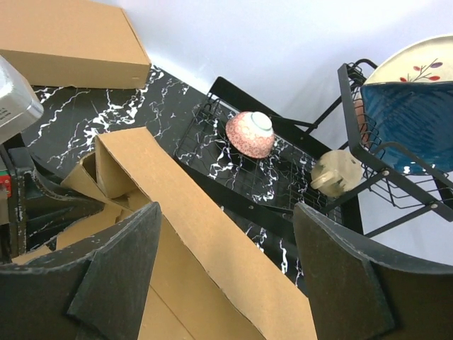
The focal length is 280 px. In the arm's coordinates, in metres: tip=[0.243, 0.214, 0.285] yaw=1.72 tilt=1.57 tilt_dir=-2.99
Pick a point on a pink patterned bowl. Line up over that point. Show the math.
Pink patterned bowl: at (250, 134)
Where the gripper would land: (188, 252)
Error right in the image ≈ 0.156 m
Error up in the image ≈ 0.350 m
Image right, in the arm's axes = (cos(yaw), sin(yaw)) = (cos(1.72), sin(1.72)) = (-0.149, 0.989)
Image up, in the arm's axes = (-sin(yaw), cos(yaw)) = (-0.989, -0.149)
Move = error right × image right + error up × image up = 0.156 × (-0.149, 0.989) + 0.350 × (-0.989, -0.149) = (-0.369, 0.102) m
Target = tip + move = (0.243, 0.214) + (-0.369, 0.102) = (-0.126, 0.316) m
Length of the move = √((-0.369)² + 0.102²) = 0.383 m
Already lined up (within 0.02 m)? 0.383 ≥ 0.02, so no
